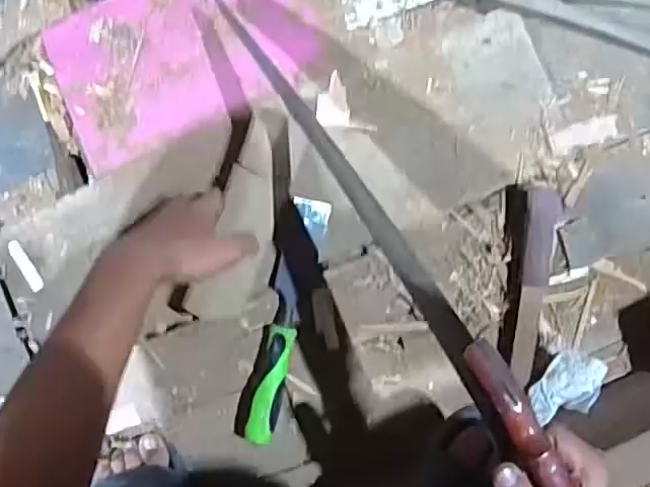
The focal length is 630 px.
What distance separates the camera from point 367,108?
62.2 centimetres

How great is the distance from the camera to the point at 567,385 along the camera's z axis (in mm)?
595

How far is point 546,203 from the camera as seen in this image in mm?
600

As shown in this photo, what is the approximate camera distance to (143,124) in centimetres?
62.6

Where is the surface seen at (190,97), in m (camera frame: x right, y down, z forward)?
(-0.137, -0.152, 0.623)

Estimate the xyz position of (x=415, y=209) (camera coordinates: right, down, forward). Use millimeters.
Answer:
(92, -35, 632)

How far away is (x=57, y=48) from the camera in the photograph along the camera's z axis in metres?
0.627

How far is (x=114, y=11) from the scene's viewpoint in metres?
0.621

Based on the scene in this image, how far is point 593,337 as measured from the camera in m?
0.629

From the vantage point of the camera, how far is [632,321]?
63.4cm

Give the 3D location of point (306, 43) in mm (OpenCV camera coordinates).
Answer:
(-17, -206, 620)

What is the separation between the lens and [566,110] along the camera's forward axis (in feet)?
2.013
